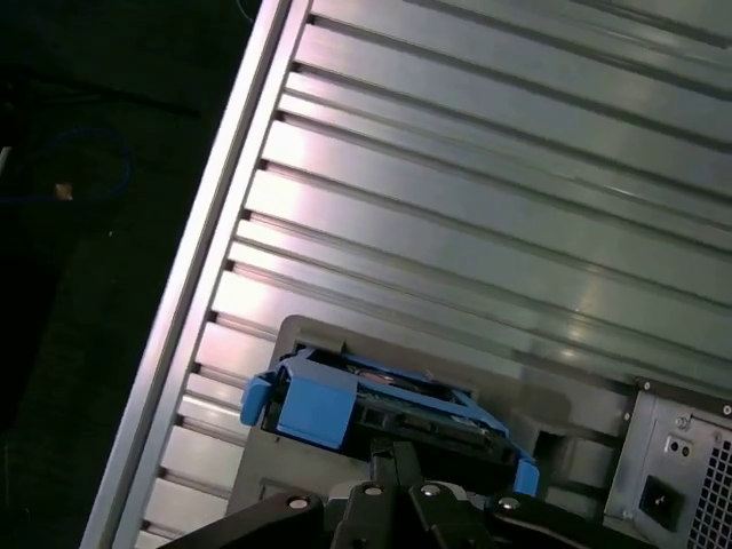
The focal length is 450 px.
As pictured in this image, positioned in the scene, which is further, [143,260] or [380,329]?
[143,260]

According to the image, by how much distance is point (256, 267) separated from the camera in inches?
13.25

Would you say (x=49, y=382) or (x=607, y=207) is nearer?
(x=607, y=207)

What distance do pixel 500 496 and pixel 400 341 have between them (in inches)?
8.87

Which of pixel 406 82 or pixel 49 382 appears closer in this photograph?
pixel 406 82

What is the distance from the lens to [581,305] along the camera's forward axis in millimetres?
335

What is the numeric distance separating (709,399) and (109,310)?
1.20 metres

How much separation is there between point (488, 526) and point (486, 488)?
0.264 ft

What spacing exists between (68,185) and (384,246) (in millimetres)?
1139

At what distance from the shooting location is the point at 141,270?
1126 millimetres

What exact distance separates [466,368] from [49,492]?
122.9cm

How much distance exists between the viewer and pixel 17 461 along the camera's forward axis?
109.6 centimetres

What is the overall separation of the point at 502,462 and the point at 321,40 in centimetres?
31.7

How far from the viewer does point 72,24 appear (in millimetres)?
1173

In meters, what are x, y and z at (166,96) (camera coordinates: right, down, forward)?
(-0.518, -0.475, 1.162)

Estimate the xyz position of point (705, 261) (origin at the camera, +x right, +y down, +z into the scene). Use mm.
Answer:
(256, -14, 338)

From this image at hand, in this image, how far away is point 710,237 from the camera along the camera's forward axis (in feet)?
1.11

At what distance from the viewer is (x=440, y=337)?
333mm

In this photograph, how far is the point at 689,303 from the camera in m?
0.34

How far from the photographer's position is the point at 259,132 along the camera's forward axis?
1.113 feet

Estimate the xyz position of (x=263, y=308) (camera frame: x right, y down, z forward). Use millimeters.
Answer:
(-76, 21, 334)
